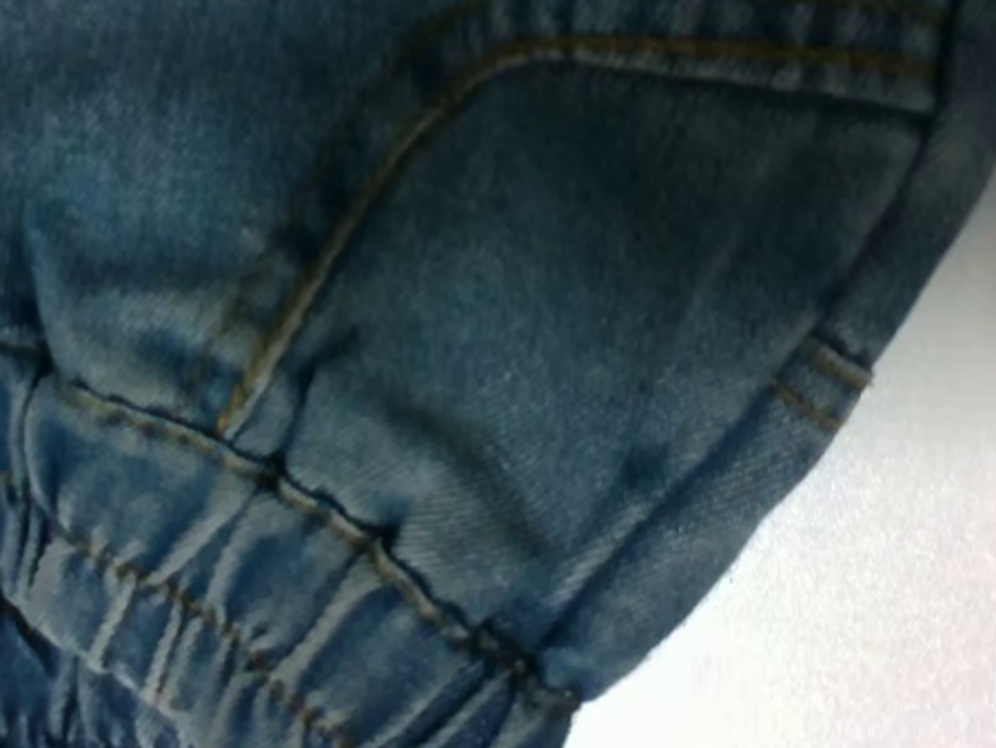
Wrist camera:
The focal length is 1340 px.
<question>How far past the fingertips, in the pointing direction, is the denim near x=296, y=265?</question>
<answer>7.6 centimeters.</answer>
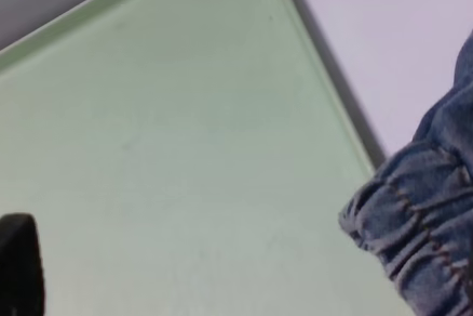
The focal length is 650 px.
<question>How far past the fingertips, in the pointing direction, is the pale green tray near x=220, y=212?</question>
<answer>18.5 centimeters.</answer>
